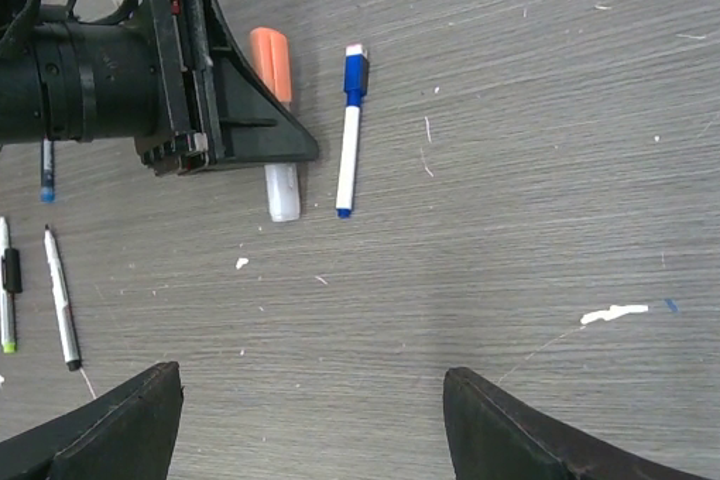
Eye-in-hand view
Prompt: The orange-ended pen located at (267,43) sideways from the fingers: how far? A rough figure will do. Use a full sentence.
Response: Taken left-right from the claw, the orange-ended pen located at (267,43) is located 3 cm to the left.

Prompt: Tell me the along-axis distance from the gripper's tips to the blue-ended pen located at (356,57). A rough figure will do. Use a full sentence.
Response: Measured along the approach axis, the fingertips are short of the blue-ended pen located at (356,57) by 26 cm.

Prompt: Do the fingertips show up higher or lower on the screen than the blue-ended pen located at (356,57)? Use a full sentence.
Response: In the picture, the fingertips appear lower than the blue-ended pen located at (356,57).

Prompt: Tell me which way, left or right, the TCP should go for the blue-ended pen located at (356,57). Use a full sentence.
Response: Horizontally, the blue-ended pen located at (356,57) is offset from the gripper to the right.

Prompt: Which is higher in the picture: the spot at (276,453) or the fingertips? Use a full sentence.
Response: In the picture, the fingertips appear higher than the spot at (276,453).

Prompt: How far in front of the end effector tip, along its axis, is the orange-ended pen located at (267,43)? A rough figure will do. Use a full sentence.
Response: In the gripper's forward direction, the gap from the tips to the orange-ended pen located at (267,43) measures 26 cm.

